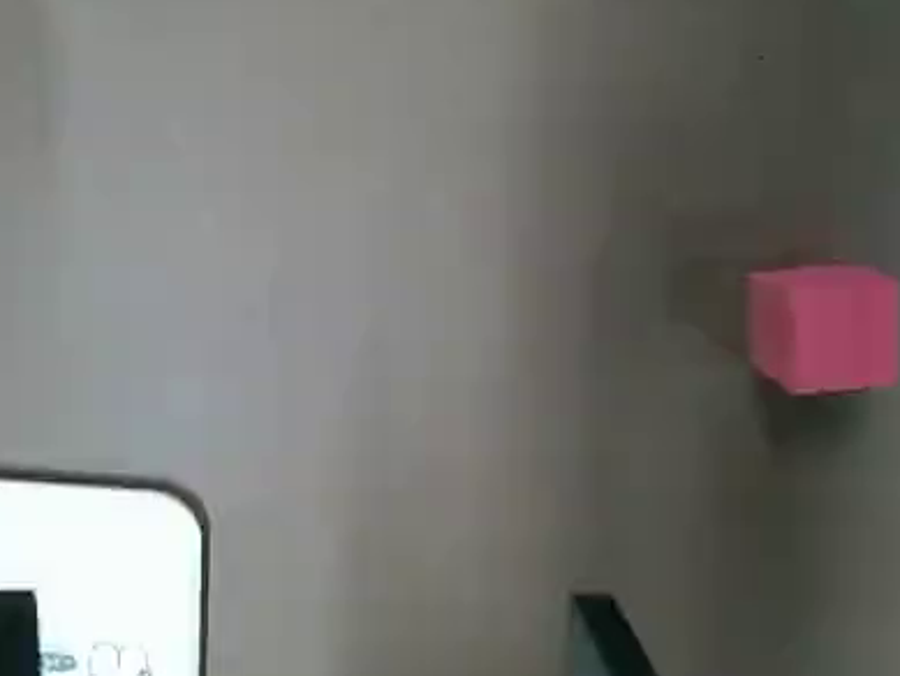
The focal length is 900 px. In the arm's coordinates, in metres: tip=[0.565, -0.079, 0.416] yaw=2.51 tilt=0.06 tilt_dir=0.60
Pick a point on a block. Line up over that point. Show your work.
Block: pixel (822, 320)
Where the gripper would land: (367, 275)
Offset right in the image ≈ 0.257 m
Offset up in the image ≈ -0.018 m
Image right, in the arm's axes = (cos(yaw), sin(yaw)) = (cos(2.51), sin(2.51)) = (-0.807, 0.590)
Image up, in the arm's axes = (-sin(yaw), cos(yaw)) = (-0.590, -0.807)
Move = offset right × image right + offset up × image up = 0.257 × (-0.807, 0.590) + (-0.018) × (-0.590, -0.807) = (-0.197, 0.166) m
New position = tip + move = (0.565, -0.079) + (-0.197, 0.166) = (0.368, 0.087) m
Length of the move = √((-0.197)² + 0.166²) = 0.258 m
Lined up already (within 0.02 m)? 0.258 ≥ 0.02, so no
